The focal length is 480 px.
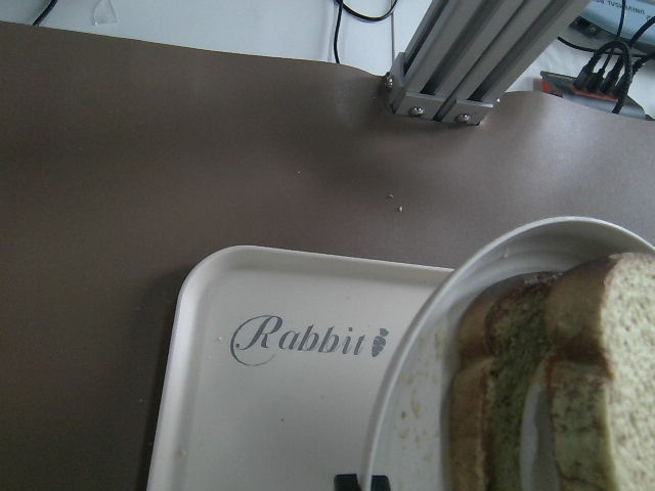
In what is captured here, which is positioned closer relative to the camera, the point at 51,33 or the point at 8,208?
the point at 8,208

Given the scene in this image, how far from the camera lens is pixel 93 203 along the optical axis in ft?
0.859

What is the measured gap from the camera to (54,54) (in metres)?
0.282

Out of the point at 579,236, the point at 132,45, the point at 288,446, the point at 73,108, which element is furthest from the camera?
the point at 132,45

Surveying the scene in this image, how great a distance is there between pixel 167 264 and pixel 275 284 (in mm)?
60

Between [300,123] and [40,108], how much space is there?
0.492 ft

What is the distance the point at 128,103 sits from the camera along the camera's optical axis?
0.927 feet

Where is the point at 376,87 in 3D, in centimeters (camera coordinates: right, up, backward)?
(3.3, 10.9, -32.3)

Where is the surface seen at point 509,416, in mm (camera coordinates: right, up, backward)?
(61, -57, -161)

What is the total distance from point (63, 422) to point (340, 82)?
0.254 meters

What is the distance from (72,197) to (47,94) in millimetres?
67

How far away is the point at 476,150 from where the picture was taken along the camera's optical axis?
32.6 cm

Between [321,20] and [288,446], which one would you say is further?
[321,20]

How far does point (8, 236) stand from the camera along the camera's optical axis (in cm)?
24.8

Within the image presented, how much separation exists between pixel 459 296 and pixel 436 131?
0.571ft

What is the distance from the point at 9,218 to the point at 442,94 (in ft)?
0.854

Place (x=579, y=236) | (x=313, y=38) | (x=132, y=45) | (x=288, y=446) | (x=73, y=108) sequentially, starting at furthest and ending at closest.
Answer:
(x=313, y=38), (x=132, y=45), (x=73, y=108), (x=288, y=446), (x=579, y=236)

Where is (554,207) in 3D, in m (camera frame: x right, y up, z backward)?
(0.155, 0.028, -0.326)

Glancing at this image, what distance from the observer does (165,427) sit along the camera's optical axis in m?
0.230

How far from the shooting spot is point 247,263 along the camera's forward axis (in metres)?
0.266

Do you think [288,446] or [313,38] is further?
[313,38]

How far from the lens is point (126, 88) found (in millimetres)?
285

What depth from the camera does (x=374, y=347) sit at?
270mm
